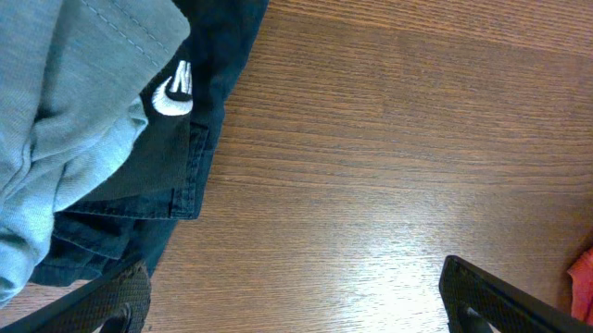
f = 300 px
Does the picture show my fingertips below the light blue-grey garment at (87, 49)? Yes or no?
Yes
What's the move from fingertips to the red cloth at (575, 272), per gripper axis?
Right by 243 millimeters, down by 124 millimeters, forward by 122 millimeters
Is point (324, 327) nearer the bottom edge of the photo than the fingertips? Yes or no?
Yes
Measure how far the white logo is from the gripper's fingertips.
88 millimeters
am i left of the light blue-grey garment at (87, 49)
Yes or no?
No
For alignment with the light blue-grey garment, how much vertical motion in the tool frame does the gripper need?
Up by 65 millimeters
